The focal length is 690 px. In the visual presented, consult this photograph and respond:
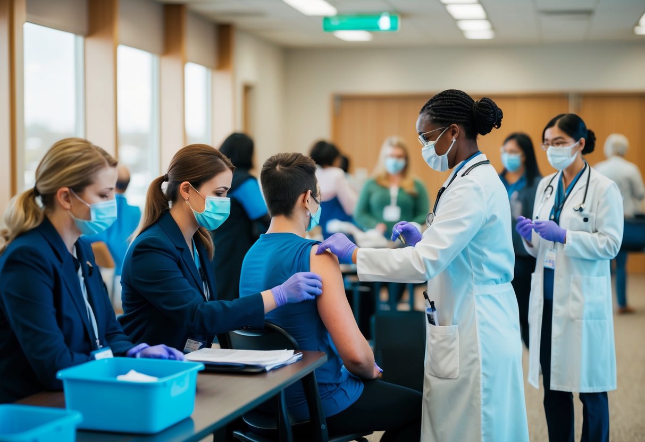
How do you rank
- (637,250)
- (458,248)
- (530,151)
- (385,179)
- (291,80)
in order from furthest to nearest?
1. (291,80)
2. (637,250)
3. (385,179)
4. (530,151)
5. (458,248)

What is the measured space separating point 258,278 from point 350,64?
26.0 feet

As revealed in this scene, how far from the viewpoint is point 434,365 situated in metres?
2.09

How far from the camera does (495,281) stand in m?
2.09

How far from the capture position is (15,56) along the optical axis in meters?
4.80

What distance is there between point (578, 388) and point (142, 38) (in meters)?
5.47

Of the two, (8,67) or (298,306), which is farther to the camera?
(8,67)

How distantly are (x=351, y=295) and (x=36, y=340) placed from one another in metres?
3.54

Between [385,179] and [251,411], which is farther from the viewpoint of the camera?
[385,179]

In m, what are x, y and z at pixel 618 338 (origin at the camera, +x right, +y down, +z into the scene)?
(2.35, 0.94, 5.50)

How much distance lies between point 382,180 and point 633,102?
17.8 feet

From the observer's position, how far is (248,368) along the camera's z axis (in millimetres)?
1733

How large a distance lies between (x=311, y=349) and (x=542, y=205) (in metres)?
1.36

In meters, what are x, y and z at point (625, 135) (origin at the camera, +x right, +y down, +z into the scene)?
(4.01, -1.14, 9.16)

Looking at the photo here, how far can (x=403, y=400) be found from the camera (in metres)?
2.13

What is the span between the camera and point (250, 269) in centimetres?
213

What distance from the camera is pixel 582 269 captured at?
2.65 m

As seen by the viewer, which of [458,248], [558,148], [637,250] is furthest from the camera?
[637,250]

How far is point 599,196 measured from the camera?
8.73ft

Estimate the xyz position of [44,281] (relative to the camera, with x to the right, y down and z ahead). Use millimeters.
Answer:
(-651, 142, 1621)

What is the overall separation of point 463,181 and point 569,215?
0.88 m

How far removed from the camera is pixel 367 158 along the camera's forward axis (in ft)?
32.1

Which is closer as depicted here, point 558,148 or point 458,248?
point 458,248
